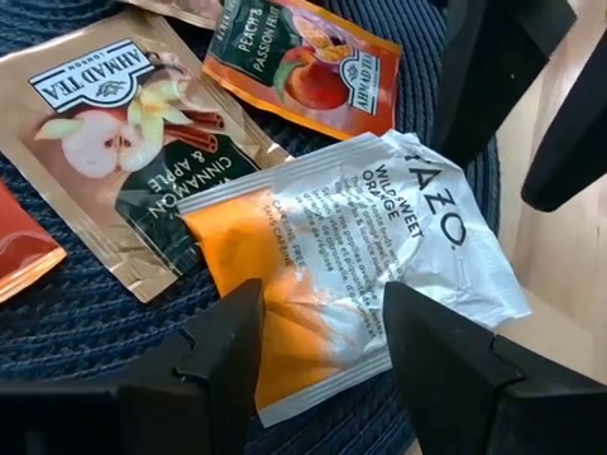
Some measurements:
Q1. If you ran np.flipud on the photo, which side would the brown-green apple cinnamon sachet at [127, 139] appear on, right or left?
a) left
b) right
A1. a)

Q2. If a spotlight sweeping sideways lit the brown-green apple cinnamon sachet at [127, 139] first and then the orange peach sachet at [304, 63], which way was it moving, left or right?
a) right
b) left
A2. a)

